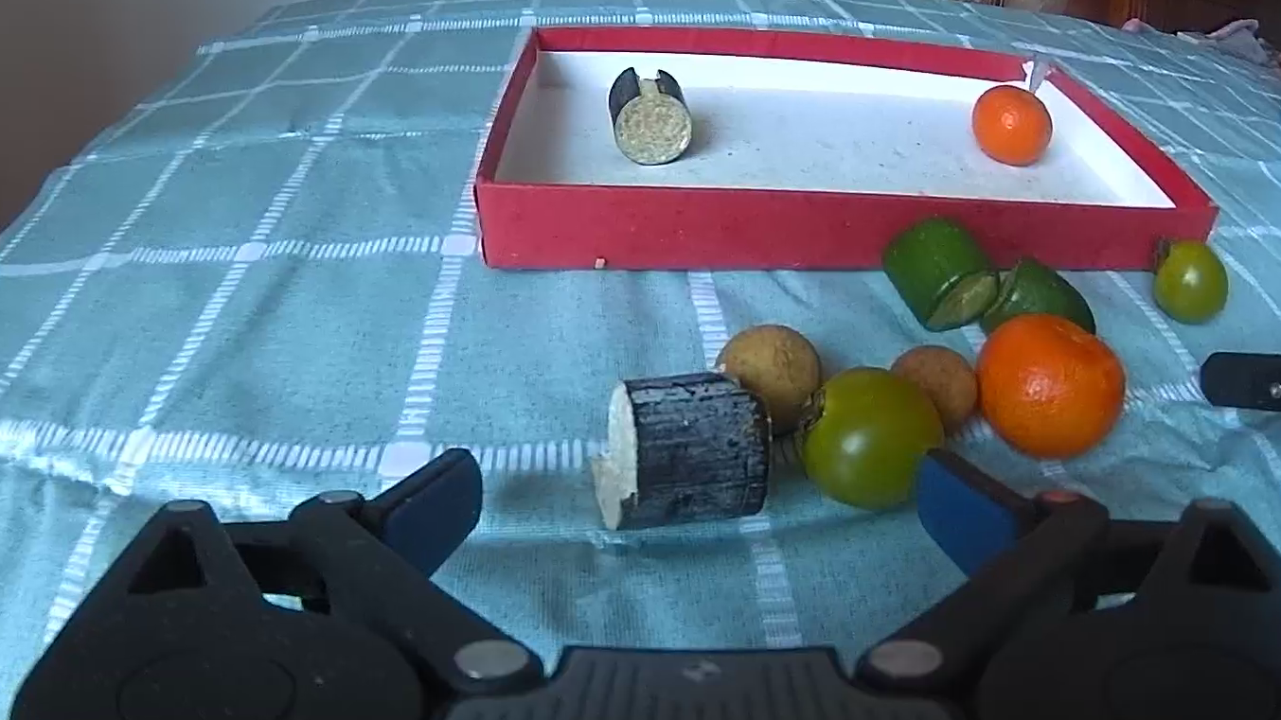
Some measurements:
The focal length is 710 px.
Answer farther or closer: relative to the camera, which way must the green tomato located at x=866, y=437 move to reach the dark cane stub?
Farther.
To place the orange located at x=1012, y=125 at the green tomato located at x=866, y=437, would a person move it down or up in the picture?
Down.
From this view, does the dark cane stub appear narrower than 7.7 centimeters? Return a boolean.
True
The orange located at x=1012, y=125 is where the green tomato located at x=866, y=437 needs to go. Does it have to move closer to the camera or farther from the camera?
Farther.
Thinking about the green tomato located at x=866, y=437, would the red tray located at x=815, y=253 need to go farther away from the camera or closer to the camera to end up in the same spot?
Closer.
